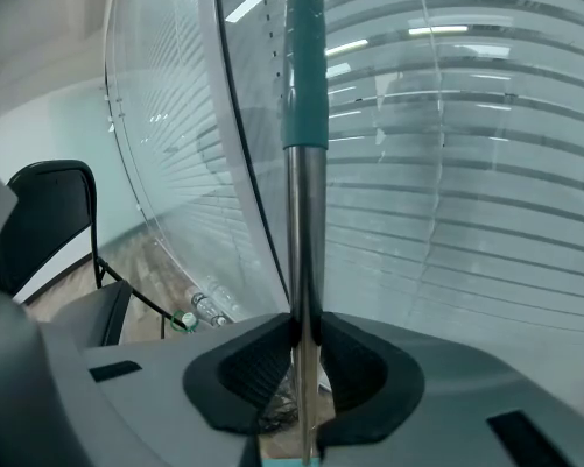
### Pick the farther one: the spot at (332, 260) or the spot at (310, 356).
The spot at (332, 260) is the farther one.

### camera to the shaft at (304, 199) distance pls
89 millimeters.

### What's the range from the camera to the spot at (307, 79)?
Close to 76 millimeters.

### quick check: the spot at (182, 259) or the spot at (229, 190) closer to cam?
It's the spot at (229, 190).

